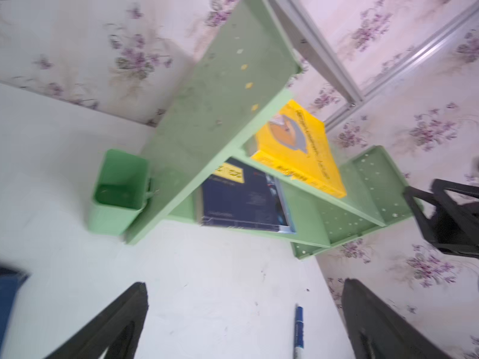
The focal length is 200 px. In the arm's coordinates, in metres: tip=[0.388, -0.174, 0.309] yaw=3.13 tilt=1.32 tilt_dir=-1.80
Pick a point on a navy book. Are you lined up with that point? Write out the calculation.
Navy book: at (237, 202)
Going straight down, the gripper lands at: (94, 356)
Offset right in the image ≈ 0.111 m
Offset up in the image ≈ 0.196 m
Image right, in the arm's axes = (cos(yaw), sin(yaw)) = (cos(3.13), sin(3.13)) = (-1.000, 0.012)
Image up, in the arm's axes = (-sin(yaw), cos(yaw)) = (-0.012, -1.000)
Move = offset right * image right + offset up * image up = 0.111 * (-1.000, 0.012) + 0.196 * (-0.012, -1.000) = (-0.113, -0.195) m
Target = tip + move = (0.388, -0.174) + (-0.113, -0.195) = (0.275, -0.369) m
Distance to move = sqrt((-0.113)^2 + (-0.195)^2) = 0.225 m
Lined up (within 0.02 m)? 0.225 >= 0.02, so no
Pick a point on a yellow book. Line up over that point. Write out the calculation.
Yellow book: at (289, 146)
Going straight down, the gripper lands at: (94, 356)
Offset right in the image ≈ 0.078 m
Offset up in the image ≈ 0.175 m
Image right, in the arm's axes = (cos(yaw), sin(yaw)) = (cos(3.13), sin(3.13)) = (-1.000, 0.012)
Image up, in the arm's axes = (-sin(yaw), cos(yaw)) = (-0.012, -1.000)
Move = offset right * image right + offset up * image up = 0.078 * (-1.000, 0.012) + 0.175 * (-0.012, -1.000) = (-0.080, -0.174) m
Target = tip + move = (0.388, -0.174) + (-0.080, -0.174) = (0.308, -0.348) m
Distance to move = sqrt((-0.080)^2 + (-0.174)^2) = 0.192 m
Already lined up (within 0.02 m)? 0.192 >= 0.02, so no
